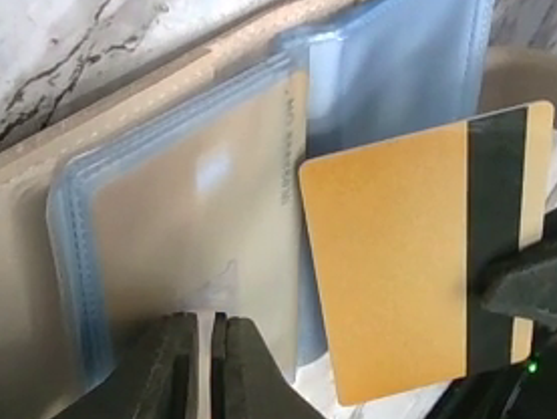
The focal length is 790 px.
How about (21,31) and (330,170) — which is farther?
(330,170)

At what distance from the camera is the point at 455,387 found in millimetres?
395

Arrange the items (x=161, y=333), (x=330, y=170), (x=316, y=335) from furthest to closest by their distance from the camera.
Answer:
(x=316, y=335) → (x=330, y=170) → (x=161, y=333)

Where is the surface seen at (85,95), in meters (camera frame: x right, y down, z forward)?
(-0.030, -0.018, 0.123)

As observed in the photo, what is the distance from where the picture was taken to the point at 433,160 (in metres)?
0.169

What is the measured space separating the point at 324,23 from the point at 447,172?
41 mm

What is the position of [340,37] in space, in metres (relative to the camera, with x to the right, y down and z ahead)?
(0.012, -0.034, 0.158)

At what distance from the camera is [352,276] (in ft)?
0.599

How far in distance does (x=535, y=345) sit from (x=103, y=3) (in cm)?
36.4

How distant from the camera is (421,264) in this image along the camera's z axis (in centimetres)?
18.5

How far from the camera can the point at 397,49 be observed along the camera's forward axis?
176 millimetres

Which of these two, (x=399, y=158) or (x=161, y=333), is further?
(x=399, y=158)

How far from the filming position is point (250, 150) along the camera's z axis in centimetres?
14.8

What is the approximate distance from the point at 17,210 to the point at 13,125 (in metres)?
0.012

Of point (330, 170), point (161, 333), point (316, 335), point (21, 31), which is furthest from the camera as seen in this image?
point (316, 335)

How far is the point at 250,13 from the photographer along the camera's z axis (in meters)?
0.147

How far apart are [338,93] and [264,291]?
0.045m

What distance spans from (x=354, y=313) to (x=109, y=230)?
0.263 feet

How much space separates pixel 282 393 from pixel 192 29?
6.7 centimetres

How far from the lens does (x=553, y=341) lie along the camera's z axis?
0.439 m

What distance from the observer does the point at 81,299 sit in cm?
12.7

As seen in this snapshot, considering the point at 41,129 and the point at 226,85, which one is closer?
the point at 41,129

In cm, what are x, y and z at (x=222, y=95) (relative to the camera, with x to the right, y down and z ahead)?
(-1.0, -2.0, 13.9)
